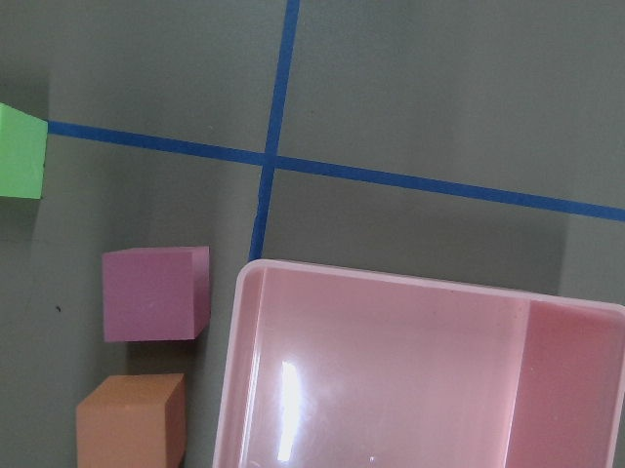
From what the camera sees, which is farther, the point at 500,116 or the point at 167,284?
the point at 500,116

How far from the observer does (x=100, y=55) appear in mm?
355

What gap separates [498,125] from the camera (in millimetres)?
375

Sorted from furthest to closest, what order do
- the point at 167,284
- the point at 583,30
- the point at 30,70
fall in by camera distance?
the point at 583,30
the point at 30,70
the point at 167,284

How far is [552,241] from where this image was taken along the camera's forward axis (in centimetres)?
38.2

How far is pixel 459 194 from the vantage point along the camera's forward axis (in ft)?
1.233

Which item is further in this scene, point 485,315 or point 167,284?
point 485,315

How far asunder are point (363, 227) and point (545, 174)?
0.160 metres

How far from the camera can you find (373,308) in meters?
0.374

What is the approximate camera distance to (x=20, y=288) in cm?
36.0

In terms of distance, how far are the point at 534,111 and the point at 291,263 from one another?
25.6 centimetres

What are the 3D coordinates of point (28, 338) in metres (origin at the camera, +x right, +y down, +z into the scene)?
(-0.229, 0.086, 0.362)

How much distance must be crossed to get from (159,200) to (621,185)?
0.388 meters

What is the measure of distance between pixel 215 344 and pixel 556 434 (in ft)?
0.882

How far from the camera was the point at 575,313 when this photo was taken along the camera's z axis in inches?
12.90

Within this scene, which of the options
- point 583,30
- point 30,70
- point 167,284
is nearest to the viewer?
point 167,284

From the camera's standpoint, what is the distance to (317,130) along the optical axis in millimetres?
367

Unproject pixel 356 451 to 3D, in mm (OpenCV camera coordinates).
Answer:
(37, 185, 379)

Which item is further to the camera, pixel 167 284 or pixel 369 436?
pixel 369 436

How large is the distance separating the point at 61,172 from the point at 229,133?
13.6 cm

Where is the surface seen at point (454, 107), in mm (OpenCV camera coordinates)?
(117, -103, 372)

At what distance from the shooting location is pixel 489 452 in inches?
15.15

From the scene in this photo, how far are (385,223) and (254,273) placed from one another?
13.6 cm
